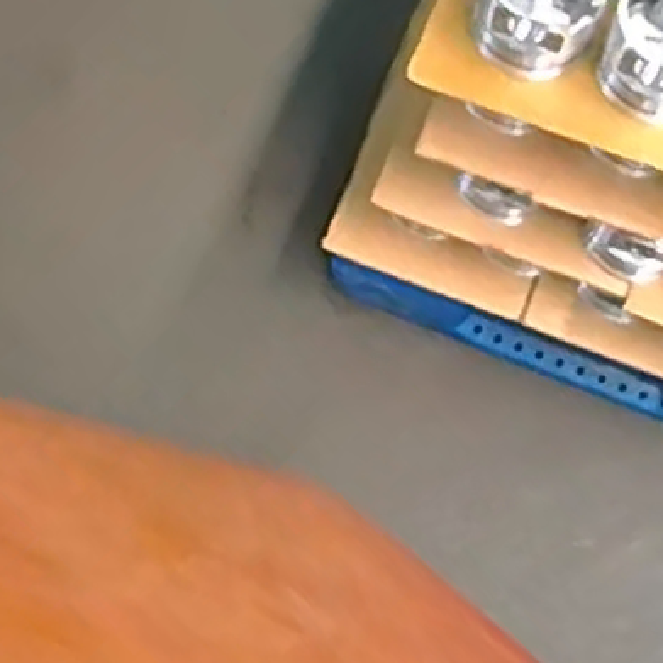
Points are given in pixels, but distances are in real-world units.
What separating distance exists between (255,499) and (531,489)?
1.953 ft

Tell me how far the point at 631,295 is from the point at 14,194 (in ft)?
2.748

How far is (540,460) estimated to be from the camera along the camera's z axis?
1455 mm

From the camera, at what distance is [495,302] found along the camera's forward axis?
4.376 ft

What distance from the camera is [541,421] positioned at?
1460mm

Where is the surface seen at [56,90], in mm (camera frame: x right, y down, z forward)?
(-389, -341, 1599)

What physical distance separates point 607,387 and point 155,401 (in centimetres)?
57.6

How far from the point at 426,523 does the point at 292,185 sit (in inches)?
18.80

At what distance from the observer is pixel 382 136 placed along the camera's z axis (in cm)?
129.5

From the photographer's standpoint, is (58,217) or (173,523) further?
(58,217)

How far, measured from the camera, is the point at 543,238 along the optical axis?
1.254 metres

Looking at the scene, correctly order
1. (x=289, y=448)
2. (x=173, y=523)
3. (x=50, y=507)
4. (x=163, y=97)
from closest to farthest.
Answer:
(x=50, y=507) < (x=173, y=523) < (x=289, y=448) < (x=163, y=97)

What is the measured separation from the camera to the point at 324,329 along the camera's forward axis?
1449mm

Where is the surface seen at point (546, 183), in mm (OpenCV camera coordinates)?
(218, -149, 1146)

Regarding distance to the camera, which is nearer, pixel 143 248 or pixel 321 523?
pixel 321 523

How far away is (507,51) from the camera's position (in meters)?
1.050

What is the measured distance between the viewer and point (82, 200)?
1.547 metres

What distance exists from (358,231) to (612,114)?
14.39 inches

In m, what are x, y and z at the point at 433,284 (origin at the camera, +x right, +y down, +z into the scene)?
(0.121, -0.057, 1.350)

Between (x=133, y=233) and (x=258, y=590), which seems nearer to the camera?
(x=258, y=590)

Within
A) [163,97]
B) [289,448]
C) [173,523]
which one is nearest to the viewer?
[173,523]

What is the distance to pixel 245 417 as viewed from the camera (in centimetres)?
144.2

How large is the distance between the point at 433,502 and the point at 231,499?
1.919 feet
